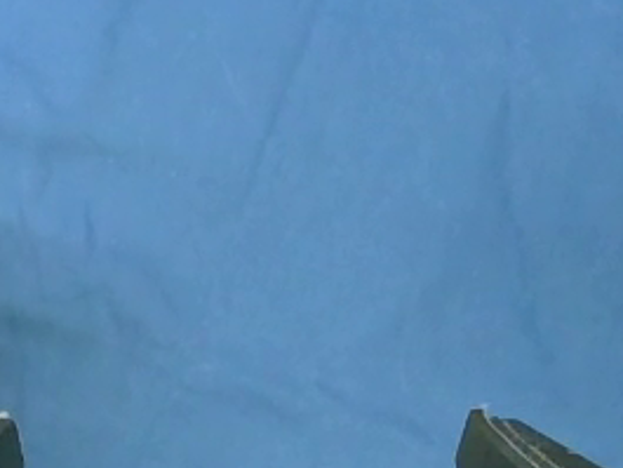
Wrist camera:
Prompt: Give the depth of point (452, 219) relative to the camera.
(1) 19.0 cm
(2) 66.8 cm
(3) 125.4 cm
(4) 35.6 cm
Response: 4

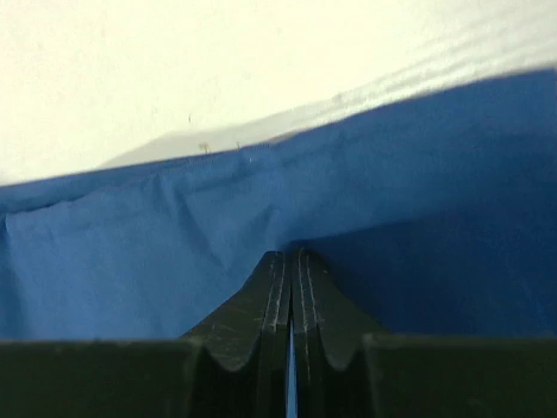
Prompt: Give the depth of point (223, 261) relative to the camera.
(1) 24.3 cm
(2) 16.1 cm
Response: 2

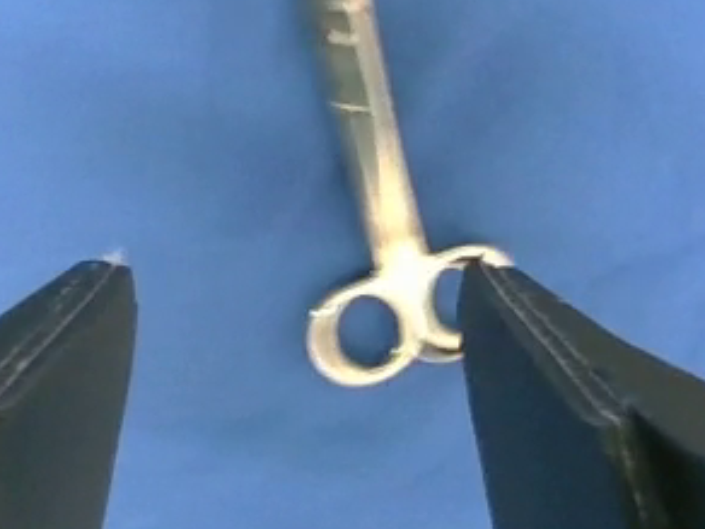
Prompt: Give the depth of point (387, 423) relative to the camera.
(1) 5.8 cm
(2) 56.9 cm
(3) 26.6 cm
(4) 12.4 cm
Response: 3

